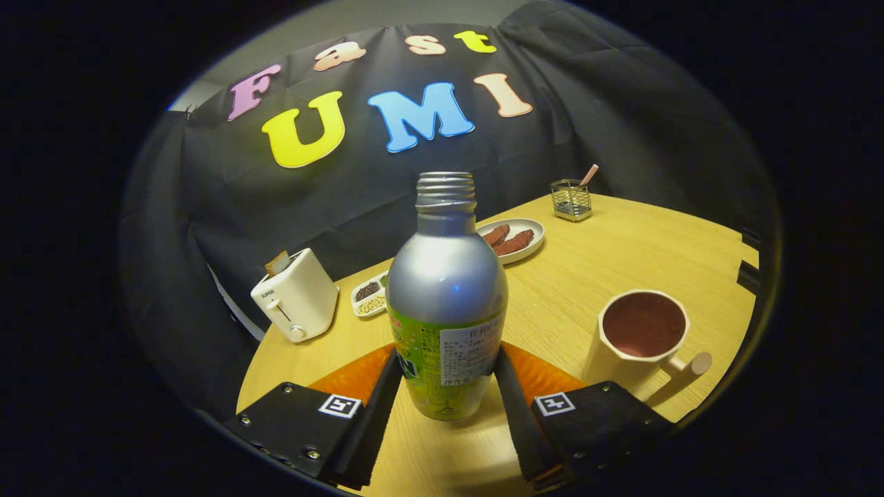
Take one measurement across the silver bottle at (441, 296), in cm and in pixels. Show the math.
True size: about 5.4 cm
Opposite edges: (386, 296), (506, 296)
Apparent size = 506 - 386 = 120 px
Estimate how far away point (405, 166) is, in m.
0.66
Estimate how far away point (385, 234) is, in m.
0.70
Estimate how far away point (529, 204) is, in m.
0.74
